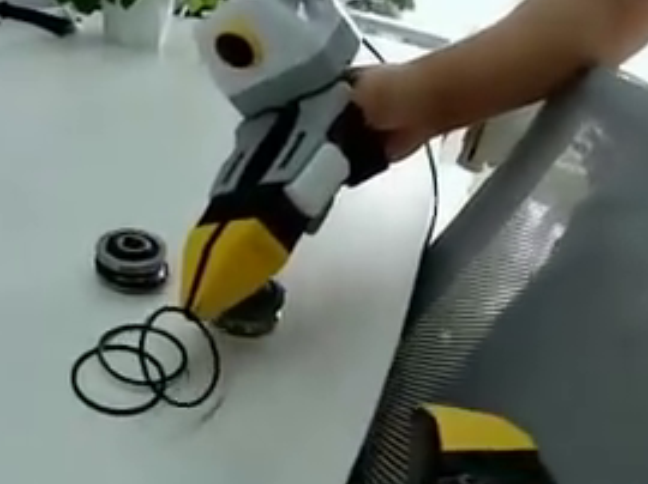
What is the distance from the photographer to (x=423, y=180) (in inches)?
21.53

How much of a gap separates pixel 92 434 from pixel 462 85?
0.963ft

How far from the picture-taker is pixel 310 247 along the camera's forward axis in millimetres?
367

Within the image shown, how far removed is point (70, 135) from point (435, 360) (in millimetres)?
387

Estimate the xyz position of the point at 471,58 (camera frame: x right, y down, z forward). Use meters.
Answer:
(0.108, -0.116, 0.321)

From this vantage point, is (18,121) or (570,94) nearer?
(570,94)

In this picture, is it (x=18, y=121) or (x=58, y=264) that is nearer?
(x=58, y=264)

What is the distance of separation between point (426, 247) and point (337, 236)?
94 mm

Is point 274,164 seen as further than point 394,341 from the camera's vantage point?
No

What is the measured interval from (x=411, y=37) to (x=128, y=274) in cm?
366.0

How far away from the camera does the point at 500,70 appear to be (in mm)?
326

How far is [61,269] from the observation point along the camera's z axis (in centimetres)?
27.0

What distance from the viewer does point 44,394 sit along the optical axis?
7.64 inches

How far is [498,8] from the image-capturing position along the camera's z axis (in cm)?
504.3

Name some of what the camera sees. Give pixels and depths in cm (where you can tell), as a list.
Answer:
- wheel (130, 255): 27.1 cm
- rings (152, 365)

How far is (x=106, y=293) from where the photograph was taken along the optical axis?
265mm

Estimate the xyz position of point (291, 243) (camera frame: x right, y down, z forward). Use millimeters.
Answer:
(-15, 0, 237)

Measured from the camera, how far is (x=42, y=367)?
0.676ft
